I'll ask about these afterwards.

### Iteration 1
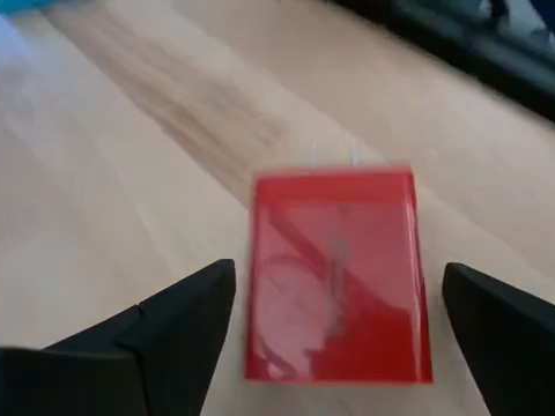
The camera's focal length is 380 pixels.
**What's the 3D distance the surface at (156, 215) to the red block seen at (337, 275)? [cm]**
7.8 cm

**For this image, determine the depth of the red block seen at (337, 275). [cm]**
9.1 cm

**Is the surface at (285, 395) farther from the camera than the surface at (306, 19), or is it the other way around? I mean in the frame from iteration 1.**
the surface at (306, 19)


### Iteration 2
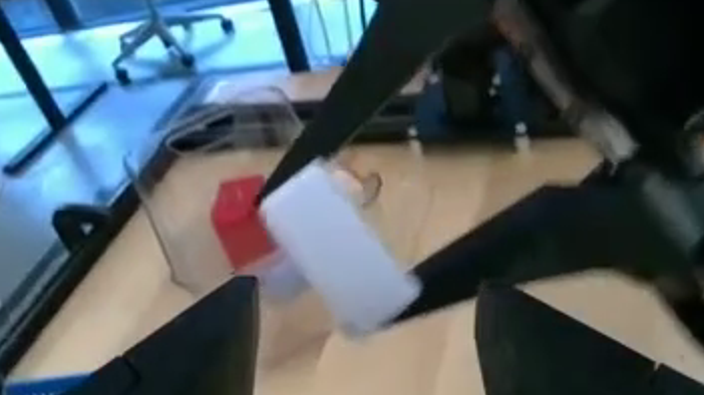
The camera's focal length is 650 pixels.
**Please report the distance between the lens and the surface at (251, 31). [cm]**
344.8 cm


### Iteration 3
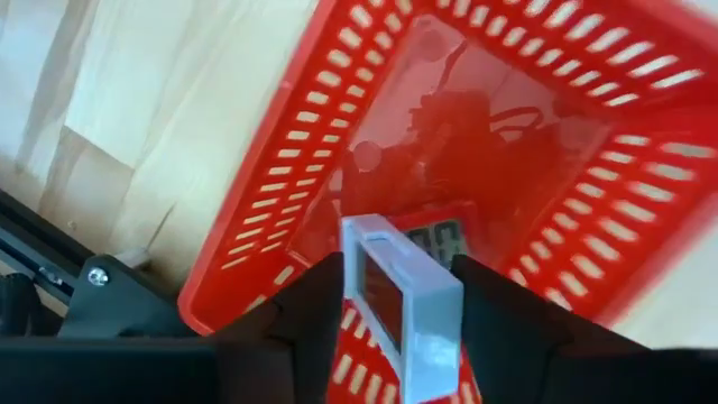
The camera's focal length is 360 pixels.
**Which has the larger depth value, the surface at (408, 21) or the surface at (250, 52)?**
the surface at (250, 52)

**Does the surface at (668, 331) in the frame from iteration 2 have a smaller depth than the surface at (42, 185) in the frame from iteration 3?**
no

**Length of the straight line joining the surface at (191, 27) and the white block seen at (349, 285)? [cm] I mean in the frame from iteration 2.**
379.3 cm

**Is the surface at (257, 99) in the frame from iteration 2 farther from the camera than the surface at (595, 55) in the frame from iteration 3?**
yes

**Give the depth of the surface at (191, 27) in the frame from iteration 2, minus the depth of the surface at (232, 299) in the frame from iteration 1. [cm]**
357.1 cm

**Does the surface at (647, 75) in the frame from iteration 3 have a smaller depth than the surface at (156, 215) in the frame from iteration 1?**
yes

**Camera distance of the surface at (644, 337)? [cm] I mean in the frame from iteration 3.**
15.4 cm

